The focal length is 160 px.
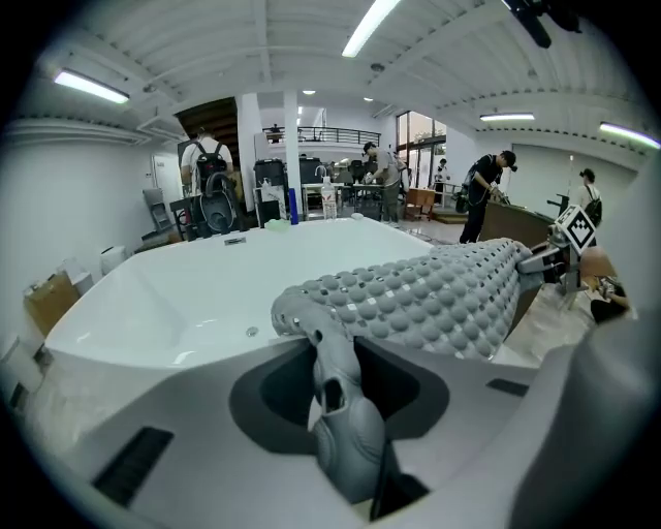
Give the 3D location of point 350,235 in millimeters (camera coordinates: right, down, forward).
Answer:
(97, -150, 834)

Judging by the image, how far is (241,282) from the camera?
0.732 m

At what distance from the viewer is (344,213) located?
10.247ft

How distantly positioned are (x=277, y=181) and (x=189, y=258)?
2.442m

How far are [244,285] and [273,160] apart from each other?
2.662m

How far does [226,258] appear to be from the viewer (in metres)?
0.686

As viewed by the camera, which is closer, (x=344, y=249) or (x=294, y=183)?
(x=344, y=249)

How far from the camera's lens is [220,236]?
66.6 cm

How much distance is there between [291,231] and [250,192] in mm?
2492

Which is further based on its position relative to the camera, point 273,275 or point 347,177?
point 347,177

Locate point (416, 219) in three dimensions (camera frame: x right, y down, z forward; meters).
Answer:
(2.019, -1.040, 3.427)

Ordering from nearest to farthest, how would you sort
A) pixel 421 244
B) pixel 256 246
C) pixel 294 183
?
pixel 421 244 < pixel 256 246 < pixel 294 183

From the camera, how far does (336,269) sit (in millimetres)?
846

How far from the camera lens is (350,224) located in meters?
0.827

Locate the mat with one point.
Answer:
[433, 294]

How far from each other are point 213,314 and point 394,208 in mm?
2905

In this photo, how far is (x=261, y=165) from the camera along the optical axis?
2403 mm

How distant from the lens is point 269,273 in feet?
2.504
